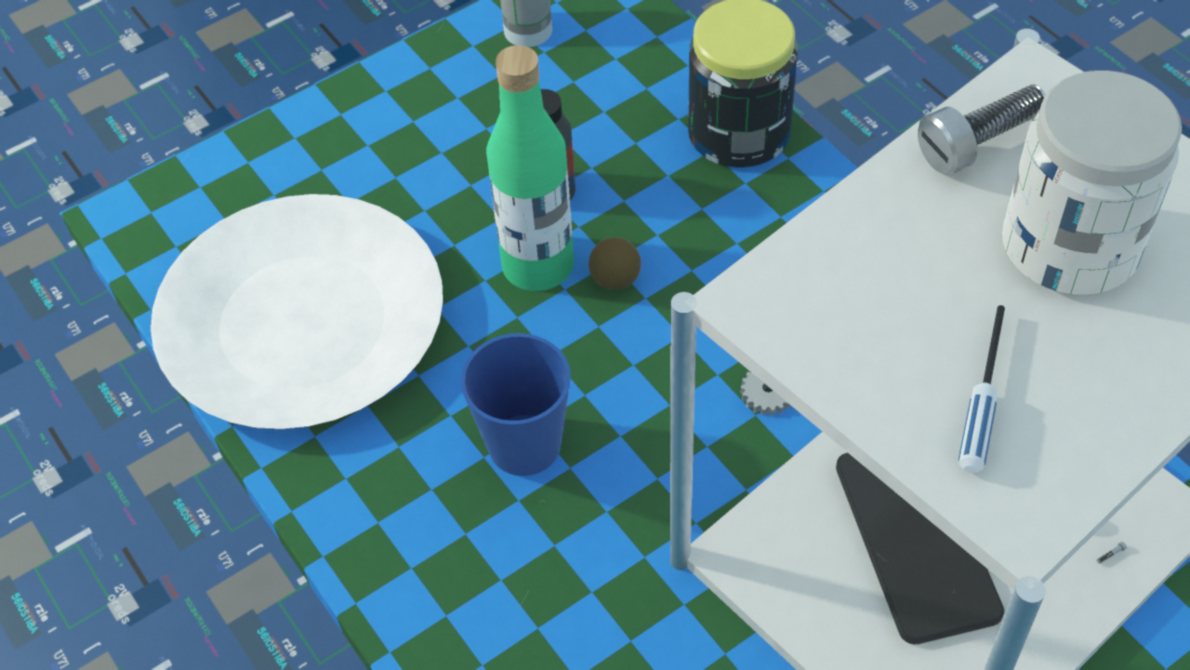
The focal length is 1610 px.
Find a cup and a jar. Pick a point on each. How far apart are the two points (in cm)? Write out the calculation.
Cup: pixel (518, 394), depth ≈ 122.4 cm
Jar: pixel (741, 83), depth ≈ 130.1 cm
Difference in the image plane ≈ 30.4 cm
Depth difference = 130.1 − 122.4 = 7.7 cm
Distance = √(difference in the image plane² + depth difference²) = √(30.4² + 7.7²) = 31.4 cm
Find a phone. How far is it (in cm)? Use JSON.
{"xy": [918, 563], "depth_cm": 113.6}
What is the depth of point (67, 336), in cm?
212.5
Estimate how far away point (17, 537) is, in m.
1.95
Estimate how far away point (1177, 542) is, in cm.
114.8
